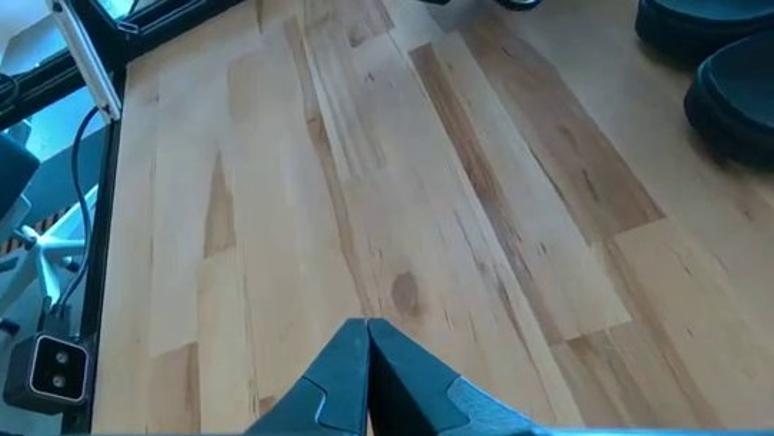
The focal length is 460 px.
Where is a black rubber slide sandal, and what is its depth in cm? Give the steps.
Location: (731, 93)
Endpoints: (729, 46), (729, 157)
Span in pixels = 157 - 46 = 111 px
Physical span ~ 6.2 cm
Depth = focal length * physical span / span in pixels = 460 * 6.2 / 111 = 25.7 cm
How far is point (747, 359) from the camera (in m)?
0.217
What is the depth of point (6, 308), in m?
1.753
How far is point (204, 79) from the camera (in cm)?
50.4
